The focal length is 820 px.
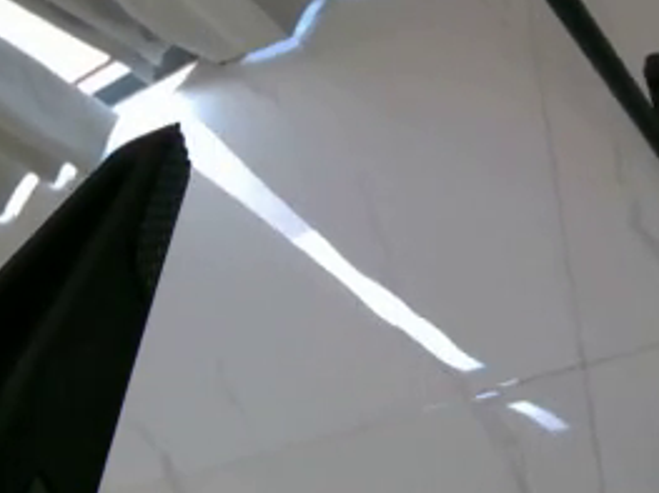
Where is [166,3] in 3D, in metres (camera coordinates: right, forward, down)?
(-0.301, 1.545, -0.458)

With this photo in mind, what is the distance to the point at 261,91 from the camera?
1.545m

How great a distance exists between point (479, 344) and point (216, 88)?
872 mm

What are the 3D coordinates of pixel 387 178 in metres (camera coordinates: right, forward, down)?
(0.090, 1.237, -0.104)

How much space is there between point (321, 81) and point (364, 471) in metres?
0.702

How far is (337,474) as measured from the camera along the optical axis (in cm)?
106.6

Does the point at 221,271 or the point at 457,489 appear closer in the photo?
the point at 457,489

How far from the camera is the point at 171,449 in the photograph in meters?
1.278

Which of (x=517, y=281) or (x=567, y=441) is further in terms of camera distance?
(x=517, y=281)

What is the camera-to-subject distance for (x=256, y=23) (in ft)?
5.064

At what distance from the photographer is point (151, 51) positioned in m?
1.687

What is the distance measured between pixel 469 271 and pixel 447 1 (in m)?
0.516

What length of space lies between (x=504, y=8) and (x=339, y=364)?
59.7cm

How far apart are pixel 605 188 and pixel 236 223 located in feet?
2.170

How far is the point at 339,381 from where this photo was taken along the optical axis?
1.128 m

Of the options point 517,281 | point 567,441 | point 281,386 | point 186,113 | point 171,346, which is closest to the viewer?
point 567,441

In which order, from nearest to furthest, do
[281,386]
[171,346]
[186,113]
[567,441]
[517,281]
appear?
1. [567,441]
2. [517,281]
3. [281,386]
4. [171,346]
5. [186,113]

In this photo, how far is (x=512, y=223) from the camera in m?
1.052

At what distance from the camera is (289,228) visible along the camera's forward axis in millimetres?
1332

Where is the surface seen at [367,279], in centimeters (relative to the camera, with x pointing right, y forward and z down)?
(5.7, 117.5, 4.4)

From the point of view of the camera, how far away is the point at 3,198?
1951 millimetres

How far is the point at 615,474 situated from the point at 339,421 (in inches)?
15.08
